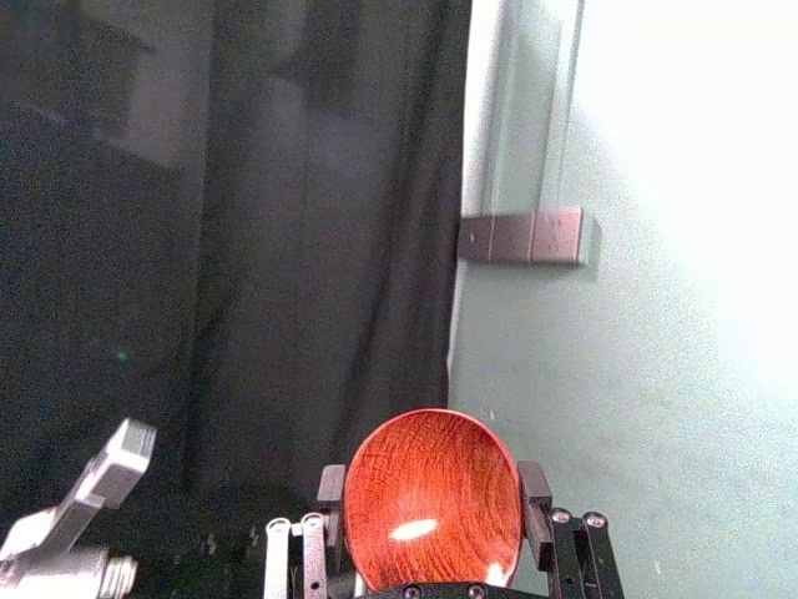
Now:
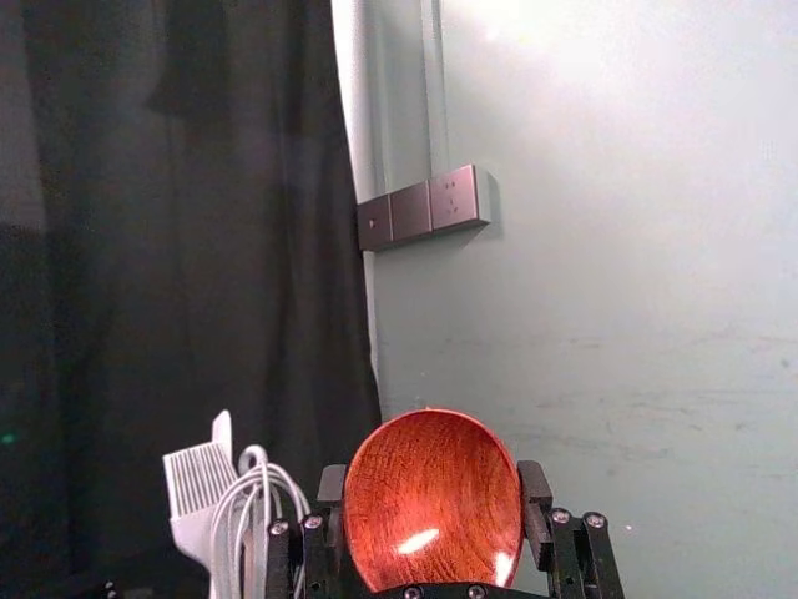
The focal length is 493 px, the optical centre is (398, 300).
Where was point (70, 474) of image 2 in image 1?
[190, 411]
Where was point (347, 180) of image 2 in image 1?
[456, 191]
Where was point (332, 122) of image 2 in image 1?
[454, 137]
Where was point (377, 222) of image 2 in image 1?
[477, 239]
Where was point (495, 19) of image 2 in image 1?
[635, 74]
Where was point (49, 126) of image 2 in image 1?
[221, 116]
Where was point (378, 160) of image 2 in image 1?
[490, 179]
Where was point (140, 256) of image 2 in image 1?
[272, 238]
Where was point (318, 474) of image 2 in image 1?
hidden
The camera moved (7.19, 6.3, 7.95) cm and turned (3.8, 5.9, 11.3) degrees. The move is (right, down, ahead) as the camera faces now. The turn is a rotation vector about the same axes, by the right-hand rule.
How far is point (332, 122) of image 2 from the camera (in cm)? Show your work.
Match in image 1: (454, 137)
Lens distortion: small
Without the rotation = (454, 137) rotated by (-3.8, -5.9, -11.3) degrees = (374, 170)
Disparity in y = 170 - 122 = 48 px
Pixels from centre = 170 - 300 = -130 px
Depth = (focal length * move down - pixels from centre * move ahead) / disparity = (493 * 6.3 - (-130) * 7.95) / 48 = (3105.9 - (-1033.5)) / 48 = 4139.4 / 48 = 86.2 cm
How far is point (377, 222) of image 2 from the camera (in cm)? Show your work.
Match in image 1: (477, 239)
Lens distortion: small
Without the rotation = (477, 239) rotated by (-3.8, -5.9, -11.3) degrees = (416, 263)
Disparity in y = 263 - 222 = 41 px
Pixels from centre = 263 - 300 = -37 px
Depth = (focal length * move down - pixels from centre * move ahead) / disparity = (493 * 6.3 - (-37) * 7.95) / 41 = (3105.9 - (-294.15)) / 41 = 3400.05 / 41 = 82.9 cm
